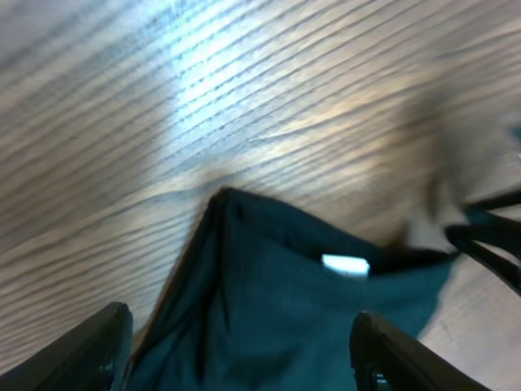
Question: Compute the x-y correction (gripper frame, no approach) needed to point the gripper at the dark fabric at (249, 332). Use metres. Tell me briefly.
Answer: It's 0.004 m to the right and 0.110 m down.

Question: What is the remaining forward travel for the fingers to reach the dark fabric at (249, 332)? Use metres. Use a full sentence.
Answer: Along the tool axis, the dark fabric at (249, 332) sits beyond the tool tip by 0.098 m.

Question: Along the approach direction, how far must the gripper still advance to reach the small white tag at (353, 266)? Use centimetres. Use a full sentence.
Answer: Measured along the approach axis, the fingertips are short of the small white tag at (353, 266) by 12.3 cm.

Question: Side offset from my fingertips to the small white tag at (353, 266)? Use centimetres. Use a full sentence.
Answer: The left-right offset of the small white tag at (353, 266) with respect to the end effector is 7.5 cm to the right.

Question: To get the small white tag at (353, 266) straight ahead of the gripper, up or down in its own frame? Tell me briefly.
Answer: Move the gripper down.

